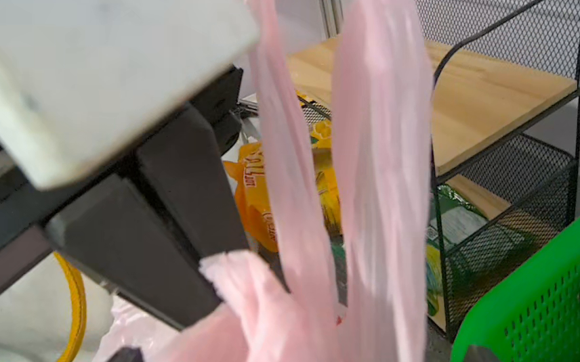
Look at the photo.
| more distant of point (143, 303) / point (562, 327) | Point (562, 327). |
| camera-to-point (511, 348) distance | 0.315m. |
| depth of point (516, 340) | 0.315m. |
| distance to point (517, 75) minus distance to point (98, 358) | 0.224m. |
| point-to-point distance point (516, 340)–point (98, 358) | 0.270m. |
